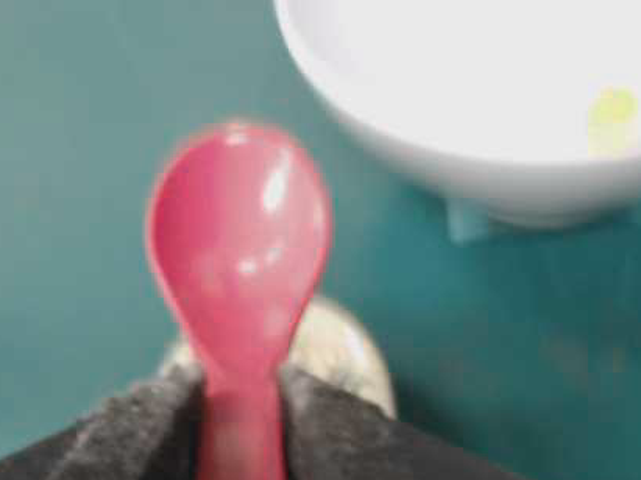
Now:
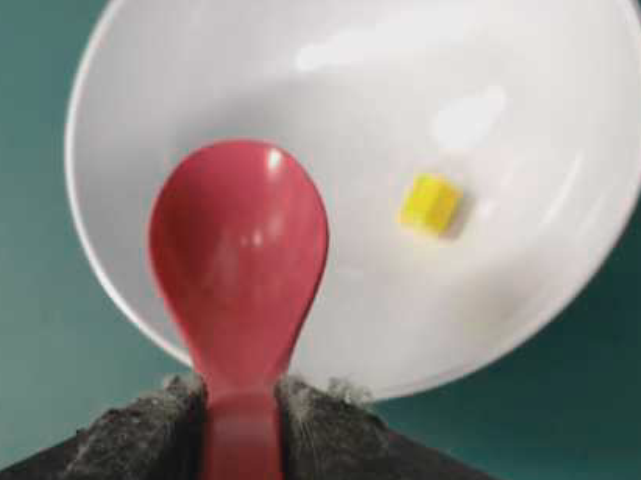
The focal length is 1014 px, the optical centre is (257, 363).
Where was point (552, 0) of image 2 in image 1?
out of view
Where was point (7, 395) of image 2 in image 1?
[141, 288]
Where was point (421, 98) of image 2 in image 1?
[600, 56]
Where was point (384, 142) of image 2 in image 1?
[563, 85]
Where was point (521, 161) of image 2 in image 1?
out of view
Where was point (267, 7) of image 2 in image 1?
out of view
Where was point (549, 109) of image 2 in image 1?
out of view
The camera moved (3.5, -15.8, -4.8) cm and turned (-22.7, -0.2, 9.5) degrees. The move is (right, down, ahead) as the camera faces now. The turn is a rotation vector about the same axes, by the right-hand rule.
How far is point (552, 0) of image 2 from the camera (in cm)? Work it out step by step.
Same point in image 1: out of view, so can't triangulate
Estimated depth ≈ 28.1 cm
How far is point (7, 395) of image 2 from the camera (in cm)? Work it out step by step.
Same point in image 1: (141, 288)
Lens distortion: small
Without the rotation = (141, 288) rotated by (22.7, 0.2, -9.5) degrees = (83, -126)
Shift in y = -126 - 395 = -521 px
Pixels from centre = -126 - 363 = -489 px
Depth = (focal length * move down - pixels from centre * move ahead) / shift = (1014 * (-15.8) - (-489) * (-4.8)) / (-521) = (-16021.2 - 2347.2) / (-521) = -18368.4 / (-521) = 35.3 cm
